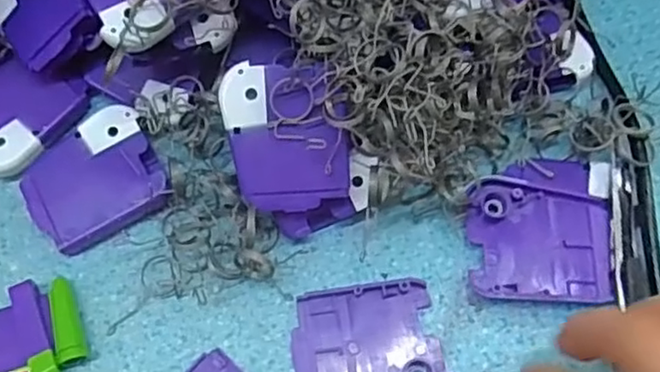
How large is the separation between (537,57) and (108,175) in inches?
8.11

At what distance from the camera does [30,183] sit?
29.4 cm

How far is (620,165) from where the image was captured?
30.0 cm

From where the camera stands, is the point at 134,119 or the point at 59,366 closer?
the point at 59,366

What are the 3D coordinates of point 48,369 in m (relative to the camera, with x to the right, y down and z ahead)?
(-0.115, 0.075, 0.265)

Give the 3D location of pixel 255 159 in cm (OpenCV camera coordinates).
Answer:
(-3.2, -1.1, 27.7)

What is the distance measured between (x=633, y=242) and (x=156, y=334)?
0.206 meters

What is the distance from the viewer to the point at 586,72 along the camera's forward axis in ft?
1.052

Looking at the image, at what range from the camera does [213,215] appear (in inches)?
11.62

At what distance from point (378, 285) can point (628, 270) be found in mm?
102

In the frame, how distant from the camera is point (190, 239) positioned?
29.3 centimetres

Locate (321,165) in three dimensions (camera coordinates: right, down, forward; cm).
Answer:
(-0.4, -0.9, 27.8)

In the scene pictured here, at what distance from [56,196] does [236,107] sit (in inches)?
3.69

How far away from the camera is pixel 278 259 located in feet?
0.969

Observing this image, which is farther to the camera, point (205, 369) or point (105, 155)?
point (105, 155)

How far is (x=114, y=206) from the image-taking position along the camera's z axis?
292 millimetres

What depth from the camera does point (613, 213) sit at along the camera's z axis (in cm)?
29.2

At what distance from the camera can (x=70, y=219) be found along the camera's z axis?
28.8 cm

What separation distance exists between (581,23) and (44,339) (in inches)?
11.56

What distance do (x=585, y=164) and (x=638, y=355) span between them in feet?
0.378

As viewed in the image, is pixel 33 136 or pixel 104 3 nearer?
pixel 104 3
